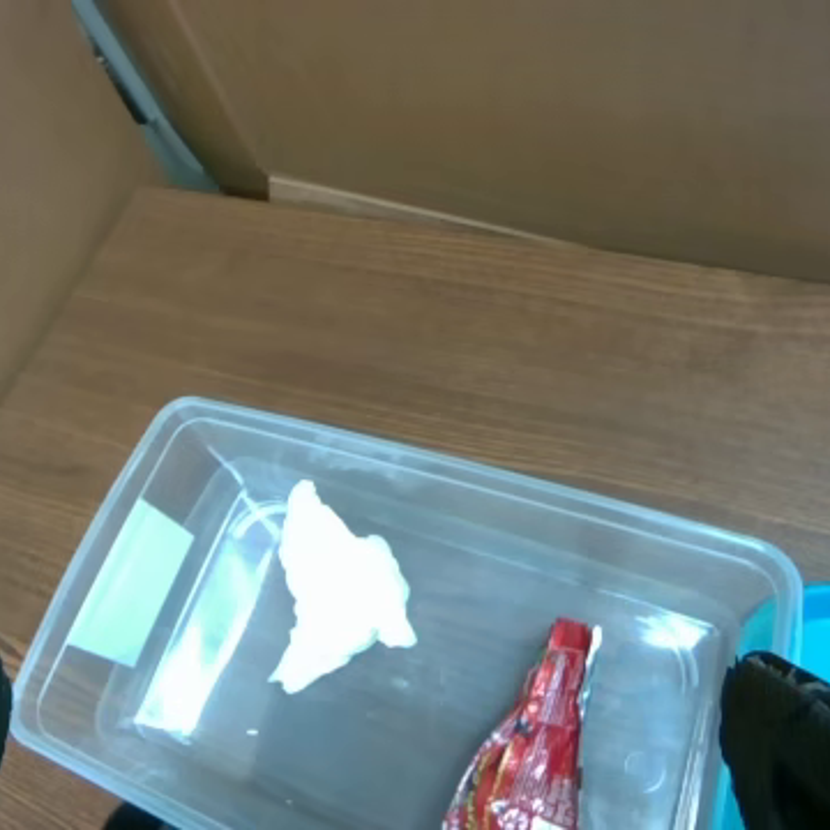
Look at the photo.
**Question:** With respect to the gripper, is the white tissue wad located on the left or on the right? Tell me briefly.
**Answer:** Going by the photo, left.

**Question:** If the end effector wanted to touch the red snack wrapper, how should it shift along each of its own axes? Report lengths in mm. Reply in plain English.
**Answer:** 69 millimeters right, 235 millimeters down and 162 millimeters forward in the gripper frame.

**Question:** Along the approach axis, how far is the white tissue wad ahead of the jaws? Report lengths in mm. Tell me briefly.
**Answer:** Estimated 245 millimeters.

